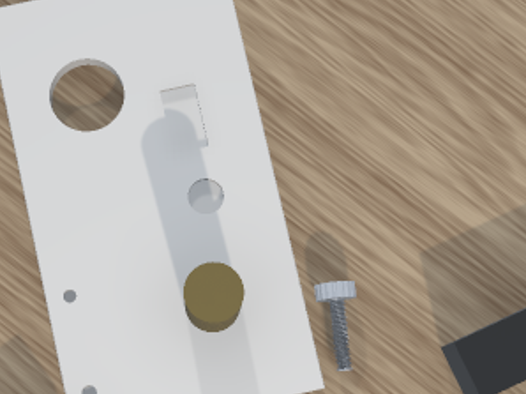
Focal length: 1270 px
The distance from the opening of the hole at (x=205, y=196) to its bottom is 0.004 metres.
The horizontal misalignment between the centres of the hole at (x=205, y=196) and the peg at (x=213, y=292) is 0.052 metres.
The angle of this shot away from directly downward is 11 deg.
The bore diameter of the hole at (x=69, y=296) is 0.006 metres.
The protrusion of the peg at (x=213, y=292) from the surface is 0.053 metres.
